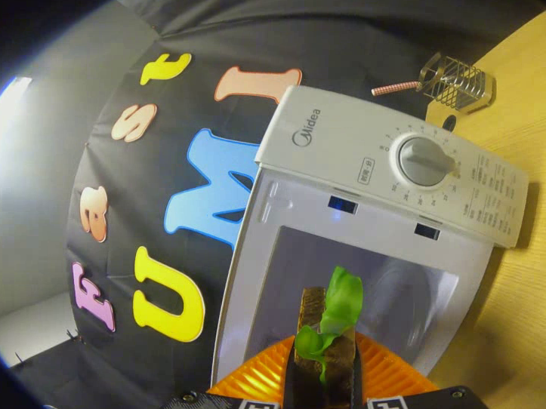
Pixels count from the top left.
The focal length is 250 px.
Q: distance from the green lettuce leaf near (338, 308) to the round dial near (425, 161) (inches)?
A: Best guess: 4.9 inches.
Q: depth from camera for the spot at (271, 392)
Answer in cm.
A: Estimated at 6.7 centimeters.
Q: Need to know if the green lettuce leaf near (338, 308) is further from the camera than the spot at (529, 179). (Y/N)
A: N.
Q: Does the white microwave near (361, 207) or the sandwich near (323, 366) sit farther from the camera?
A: The white microwave is further away.
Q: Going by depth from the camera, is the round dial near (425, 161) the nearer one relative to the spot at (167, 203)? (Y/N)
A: Y.
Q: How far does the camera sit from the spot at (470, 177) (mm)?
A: 140 millimeters.
